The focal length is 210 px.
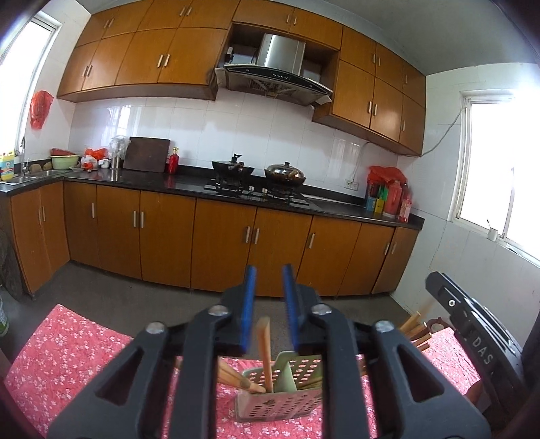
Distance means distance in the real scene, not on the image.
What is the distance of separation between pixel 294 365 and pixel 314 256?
125.9 centimetres

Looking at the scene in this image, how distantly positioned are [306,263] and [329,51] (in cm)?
178.3

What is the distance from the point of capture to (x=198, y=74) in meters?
1.139

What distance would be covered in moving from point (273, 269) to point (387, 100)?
5.789ft

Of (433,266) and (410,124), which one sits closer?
(433,266)

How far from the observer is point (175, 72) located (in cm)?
109.8

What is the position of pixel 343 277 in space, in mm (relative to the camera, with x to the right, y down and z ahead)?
(607, 468, 1584)

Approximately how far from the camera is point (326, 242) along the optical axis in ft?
4.753

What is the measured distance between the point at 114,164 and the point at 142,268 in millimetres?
977

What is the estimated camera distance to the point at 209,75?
1159 mm

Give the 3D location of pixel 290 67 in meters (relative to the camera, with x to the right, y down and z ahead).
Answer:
(0.163, -1.183, 1.284)

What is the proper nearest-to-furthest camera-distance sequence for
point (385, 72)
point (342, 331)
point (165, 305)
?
1. point (342, 331)
2. point (165, 305)
3. point (385, 72)

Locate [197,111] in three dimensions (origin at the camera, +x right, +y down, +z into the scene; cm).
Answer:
(-62.6, -94.6, 154.8)

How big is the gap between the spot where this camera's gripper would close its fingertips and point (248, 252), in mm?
1258

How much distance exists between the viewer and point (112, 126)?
140.9 centimetres

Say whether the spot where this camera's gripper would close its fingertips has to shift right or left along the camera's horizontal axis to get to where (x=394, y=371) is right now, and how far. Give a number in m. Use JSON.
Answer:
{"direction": "right", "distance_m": 0.042}

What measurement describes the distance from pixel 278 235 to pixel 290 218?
134 mm

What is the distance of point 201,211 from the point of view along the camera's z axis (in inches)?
48.54

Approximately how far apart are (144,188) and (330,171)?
1608 millimetres

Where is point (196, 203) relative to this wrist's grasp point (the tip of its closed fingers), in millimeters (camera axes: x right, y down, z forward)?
(-444, -140, 1082)

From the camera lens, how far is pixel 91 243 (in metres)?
1.139

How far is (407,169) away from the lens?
184.6 cm

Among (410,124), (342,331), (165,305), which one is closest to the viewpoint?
(342,331)

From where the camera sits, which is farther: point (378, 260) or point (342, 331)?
point (378, 260)

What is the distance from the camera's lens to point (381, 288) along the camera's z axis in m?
1.725

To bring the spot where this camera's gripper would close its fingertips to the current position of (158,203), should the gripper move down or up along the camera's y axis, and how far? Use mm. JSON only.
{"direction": "up", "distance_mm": 144}
